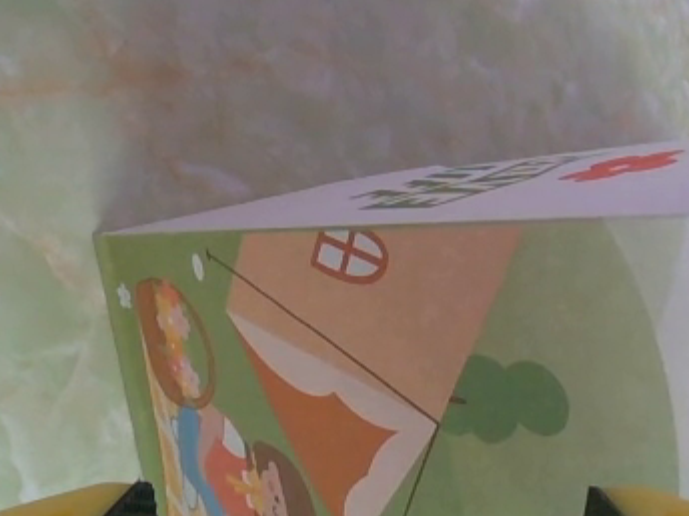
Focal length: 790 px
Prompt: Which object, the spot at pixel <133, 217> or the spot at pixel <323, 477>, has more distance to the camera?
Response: the spot at pixel <133, 217>

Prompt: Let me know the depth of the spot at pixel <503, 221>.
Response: roughly 0.127 m

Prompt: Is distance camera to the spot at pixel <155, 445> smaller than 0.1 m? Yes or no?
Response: no

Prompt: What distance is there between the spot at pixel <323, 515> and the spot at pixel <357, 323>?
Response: roughly 0.052 m

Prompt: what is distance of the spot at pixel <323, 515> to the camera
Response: roughly 0.182 m

